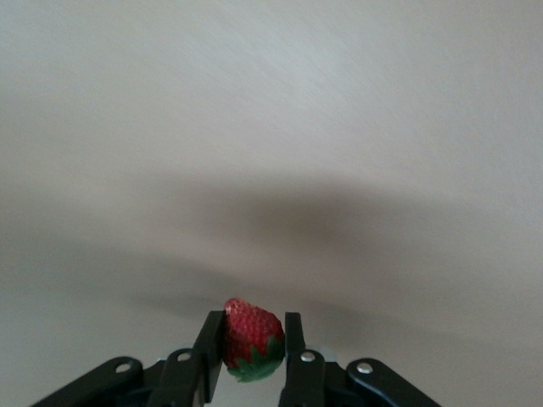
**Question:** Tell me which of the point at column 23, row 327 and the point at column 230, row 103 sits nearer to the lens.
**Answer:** point at column 230, row 103

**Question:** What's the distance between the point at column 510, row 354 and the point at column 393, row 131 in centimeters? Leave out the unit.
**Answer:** 14.7

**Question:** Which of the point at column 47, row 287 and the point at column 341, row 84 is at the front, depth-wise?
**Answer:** point at column 341, row 84

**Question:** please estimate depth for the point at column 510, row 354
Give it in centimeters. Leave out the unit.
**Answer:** 19.0

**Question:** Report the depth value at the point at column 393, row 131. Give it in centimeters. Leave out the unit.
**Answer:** 17.0

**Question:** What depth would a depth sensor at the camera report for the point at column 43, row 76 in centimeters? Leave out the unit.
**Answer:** 18.0

